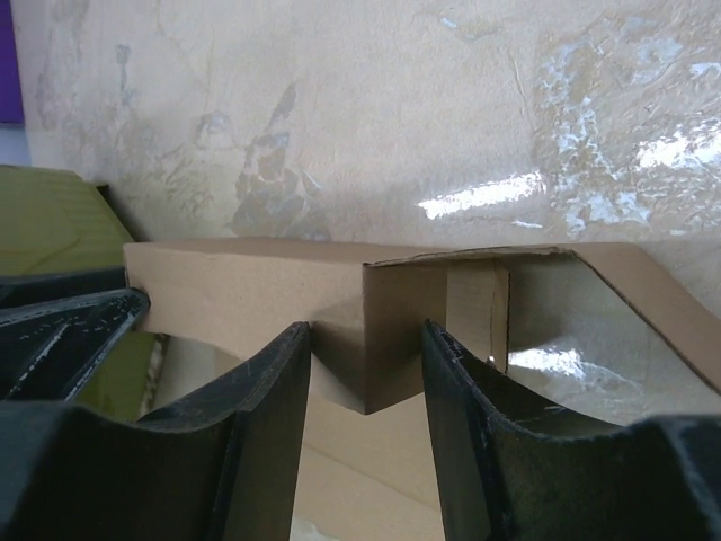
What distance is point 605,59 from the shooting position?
0.532 feet

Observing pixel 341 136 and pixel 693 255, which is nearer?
pixel 693 255

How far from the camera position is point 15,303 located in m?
0.232

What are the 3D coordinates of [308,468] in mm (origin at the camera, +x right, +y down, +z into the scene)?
(-43, 133, 308)

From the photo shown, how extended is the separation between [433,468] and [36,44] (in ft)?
2.264

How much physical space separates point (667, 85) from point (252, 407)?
0.555ft

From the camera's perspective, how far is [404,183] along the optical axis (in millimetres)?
226

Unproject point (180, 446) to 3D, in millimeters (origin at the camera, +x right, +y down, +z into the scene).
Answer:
(-20, 18, 47)

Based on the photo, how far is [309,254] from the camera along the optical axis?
16.9 cm

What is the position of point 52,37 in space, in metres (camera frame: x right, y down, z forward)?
(-0.377, -0.285, 0.521)

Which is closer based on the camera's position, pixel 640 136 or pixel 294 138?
pixel 640 136

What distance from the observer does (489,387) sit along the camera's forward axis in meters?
0.088

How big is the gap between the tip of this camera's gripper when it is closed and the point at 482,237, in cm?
8.4

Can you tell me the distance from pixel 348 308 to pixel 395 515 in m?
0.182

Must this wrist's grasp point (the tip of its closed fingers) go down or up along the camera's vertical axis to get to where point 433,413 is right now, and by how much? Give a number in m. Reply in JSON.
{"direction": "down", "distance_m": 0.019}

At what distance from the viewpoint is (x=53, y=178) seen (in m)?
0.412

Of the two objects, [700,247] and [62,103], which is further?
[62,103]

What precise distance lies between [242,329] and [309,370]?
5.4cm

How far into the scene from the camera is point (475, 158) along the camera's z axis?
0.200m

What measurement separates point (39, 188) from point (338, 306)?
0.387 metres

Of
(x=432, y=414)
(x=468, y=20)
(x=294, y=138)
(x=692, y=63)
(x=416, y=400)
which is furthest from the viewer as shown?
(x=294, y=138)

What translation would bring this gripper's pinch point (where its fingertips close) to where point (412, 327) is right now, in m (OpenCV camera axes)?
(0.016, -0.001, 0.001)

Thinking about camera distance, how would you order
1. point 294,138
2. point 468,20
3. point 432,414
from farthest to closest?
point 294,138, point 468,20, point 432,414

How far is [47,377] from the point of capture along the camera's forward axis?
8.54 inches

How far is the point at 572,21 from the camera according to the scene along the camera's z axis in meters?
0.167

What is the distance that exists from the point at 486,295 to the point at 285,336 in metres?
0.110

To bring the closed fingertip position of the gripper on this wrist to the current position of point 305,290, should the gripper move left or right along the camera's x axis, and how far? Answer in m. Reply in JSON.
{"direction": "left", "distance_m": 0.020}
